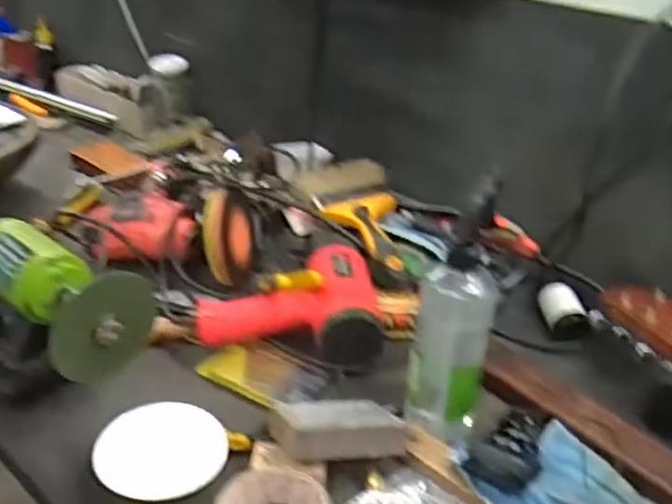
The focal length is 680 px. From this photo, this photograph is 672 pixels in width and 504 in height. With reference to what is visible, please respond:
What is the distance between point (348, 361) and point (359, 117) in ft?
1.33

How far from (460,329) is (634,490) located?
20.2cm

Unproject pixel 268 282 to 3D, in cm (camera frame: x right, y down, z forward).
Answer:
(-7.2, 3.2, 72.4)

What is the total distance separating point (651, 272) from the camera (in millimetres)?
741

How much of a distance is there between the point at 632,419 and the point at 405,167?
45.2 centimetres

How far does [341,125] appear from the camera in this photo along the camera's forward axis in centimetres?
96.6

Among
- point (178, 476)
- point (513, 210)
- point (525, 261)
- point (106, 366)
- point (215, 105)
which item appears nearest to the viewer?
point (178, 476)

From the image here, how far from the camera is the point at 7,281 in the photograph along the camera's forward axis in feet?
2.12

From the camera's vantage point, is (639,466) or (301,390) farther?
(301,390)

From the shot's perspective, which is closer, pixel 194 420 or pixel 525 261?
pixel 194 420

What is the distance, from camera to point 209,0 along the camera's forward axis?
1.14 meters

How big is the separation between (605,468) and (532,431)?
0.222ft

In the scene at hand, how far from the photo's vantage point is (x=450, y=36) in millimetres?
900

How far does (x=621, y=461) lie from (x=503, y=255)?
29.5 centimetres

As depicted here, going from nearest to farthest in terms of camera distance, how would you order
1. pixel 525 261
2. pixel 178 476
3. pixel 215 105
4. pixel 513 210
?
pixel 178 476, pixel 525 261, pixel 513 210, pixel 215 105

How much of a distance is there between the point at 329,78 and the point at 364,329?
0.41 meters

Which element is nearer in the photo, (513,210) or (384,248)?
(384,248)

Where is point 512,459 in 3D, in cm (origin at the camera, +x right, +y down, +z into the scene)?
(14.5, 17.1, 56.3)

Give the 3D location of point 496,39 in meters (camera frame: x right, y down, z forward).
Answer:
(0.206, -0.273, 0.881)

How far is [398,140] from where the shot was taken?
3.173 ft

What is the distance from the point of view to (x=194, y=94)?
4.064ft

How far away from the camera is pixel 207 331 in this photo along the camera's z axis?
0.69 m

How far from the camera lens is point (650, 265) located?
0.74m
